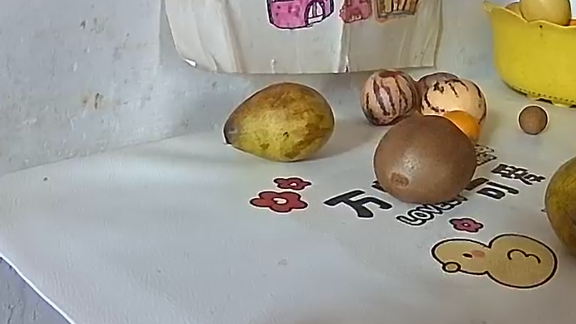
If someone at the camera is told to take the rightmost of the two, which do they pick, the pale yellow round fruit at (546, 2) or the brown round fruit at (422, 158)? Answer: the pale yellow round fruit
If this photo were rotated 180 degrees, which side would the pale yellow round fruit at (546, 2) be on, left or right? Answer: left
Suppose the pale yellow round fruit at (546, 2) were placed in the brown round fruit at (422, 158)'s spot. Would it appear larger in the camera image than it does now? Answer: yes
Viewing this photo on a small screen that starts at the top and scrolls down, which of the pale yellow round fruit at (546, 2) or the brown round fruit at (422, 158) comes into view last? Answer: the brown round fruit
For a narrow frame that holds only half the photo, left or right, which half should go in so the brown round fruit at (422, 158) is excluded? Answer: left
